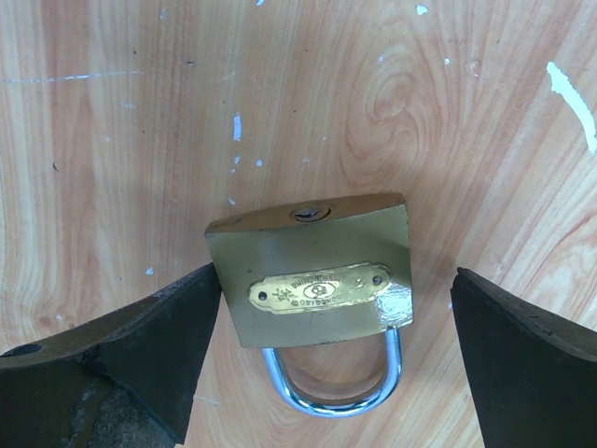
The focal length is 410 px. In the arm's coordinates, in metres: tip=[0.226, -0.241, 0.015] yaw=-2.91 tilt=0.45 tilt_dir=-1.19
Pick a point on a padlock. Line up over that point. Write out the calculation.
Padlock: pixel (311, 257)
Spot straight below the gripper: (335, 275)
Gap right in the picture ≈ -0.007 m
Gap up in the picture ≈ 0.015 m
Picture right, in the arm's axes = (cos(yaw), sin(yaw)) = (cos(-2.91), sin(-2.91)) = (-0.973, -0.230)
Picture up, in the arm's axes = (-sin(yaw), cos(yaw)) = (0.230, -0.973)
Move = gap right × picture right + gap up × picture up = -0.007 × (-0.973, -0.230) + 0.015 × (0.230, -0.973) = (0.010, -0.013) m
Goal = tip + move = (0.226, -0.241) + (0.010, -0.013) = (0.236, -0.254) m
Distance to move = √(0.010² + (-0.013)²) = 0.016 m
Lined up already (within 0.02 m)? 0.016 < 0.02, so yes
